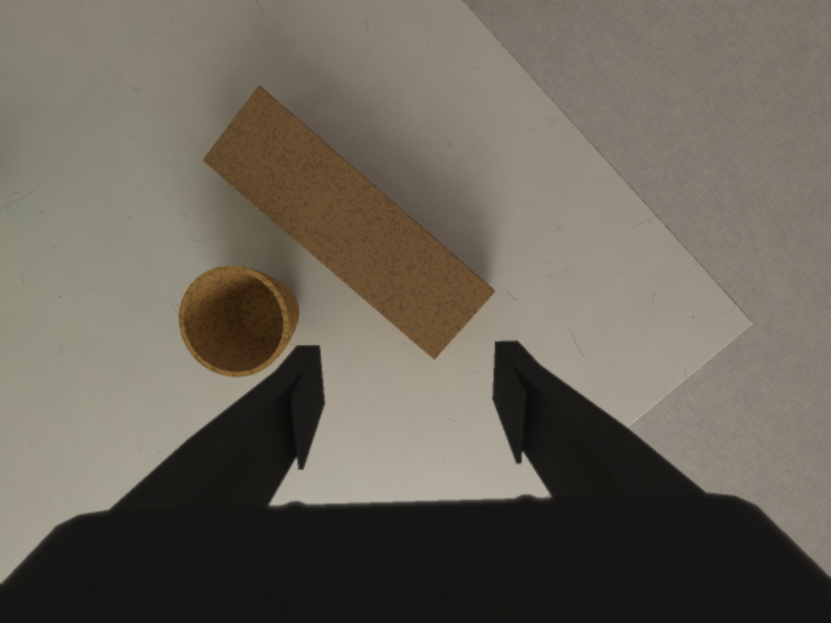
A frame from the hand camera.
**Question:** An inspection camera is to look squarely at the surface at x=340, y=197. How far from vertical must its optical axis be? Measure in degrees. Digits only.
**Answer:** 0

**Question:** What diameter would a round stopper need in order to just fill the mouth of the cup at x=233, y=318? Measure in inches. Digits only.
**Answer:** 2.6

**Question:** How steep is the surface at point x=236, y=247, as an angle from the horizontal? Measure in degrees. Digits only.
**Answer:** 0

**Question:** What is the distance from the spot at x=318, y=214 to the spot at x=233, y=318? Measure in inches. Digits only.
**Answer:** 4.4

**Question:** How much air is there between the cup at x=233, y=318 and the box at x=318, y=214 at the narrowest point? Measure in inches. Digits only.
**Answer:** 1.2

